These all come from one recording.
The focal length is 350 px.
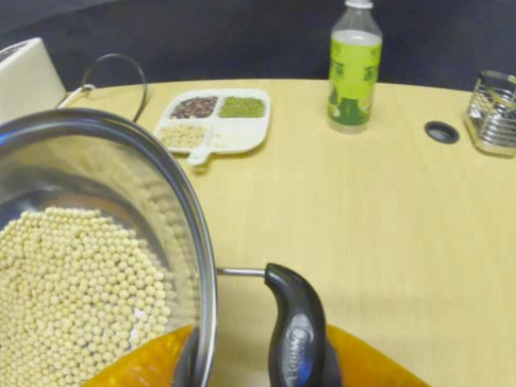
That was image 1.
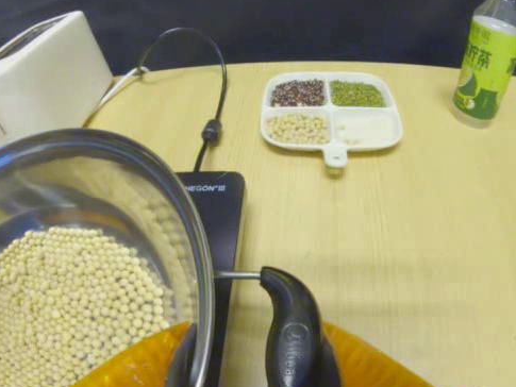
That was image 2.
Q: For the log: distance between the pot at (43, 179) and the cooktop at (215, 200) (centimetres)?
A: 13.7
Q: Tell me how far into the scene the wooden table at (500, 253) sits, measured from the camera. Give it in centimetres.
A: 25.2
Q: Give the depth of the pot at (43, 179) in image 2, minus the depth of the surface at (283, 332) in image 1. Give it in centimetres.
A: 10.4
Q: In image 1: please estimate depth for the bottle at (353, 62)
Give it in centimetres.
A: 37.6
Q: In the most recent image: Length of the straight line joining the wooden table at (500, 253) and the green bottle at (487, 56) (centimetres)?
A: 23.9
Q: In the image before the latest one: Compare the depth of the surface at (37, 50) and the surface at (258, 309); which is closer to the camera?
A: surface at (258, 309)
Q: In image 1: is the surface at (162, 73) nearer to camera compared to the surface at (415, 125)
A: no
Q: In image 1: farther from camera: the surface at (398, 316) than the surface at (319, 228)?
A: no
